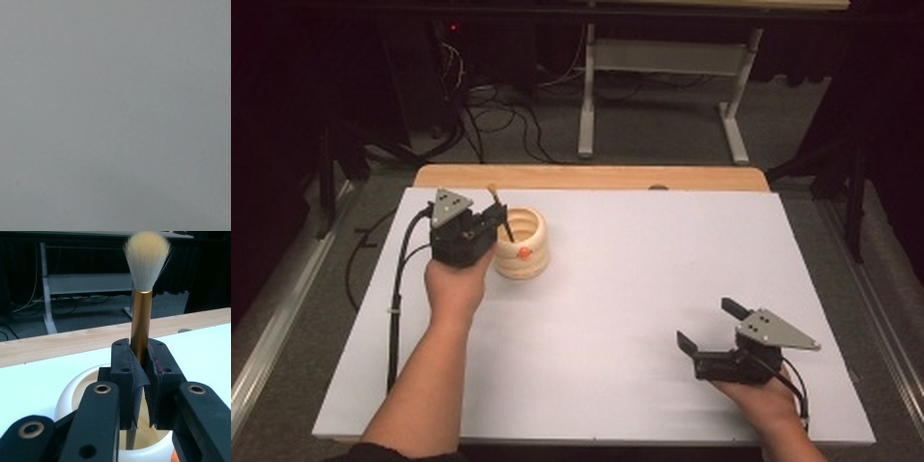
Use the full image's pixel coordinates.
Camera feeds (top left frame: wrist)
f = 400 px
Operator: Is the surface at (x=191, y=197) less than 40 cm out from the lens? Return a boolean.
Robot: true
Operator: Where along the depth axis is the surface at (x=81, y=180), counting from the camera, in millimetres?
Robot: The camera is 177 mm from the surface at (x=81, y=180).
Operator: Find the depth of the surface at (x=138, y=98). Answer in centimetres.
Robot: The depth is 22.7 cm.
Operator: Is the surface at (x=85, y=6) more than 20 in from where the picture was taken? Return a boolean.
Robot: false
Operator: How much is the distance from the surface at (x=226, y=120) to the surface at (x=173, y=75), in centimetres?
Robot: Around 4.1 cm.
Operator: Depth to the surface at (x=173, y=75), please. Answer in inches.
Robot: I'd estimate 9.7 in.
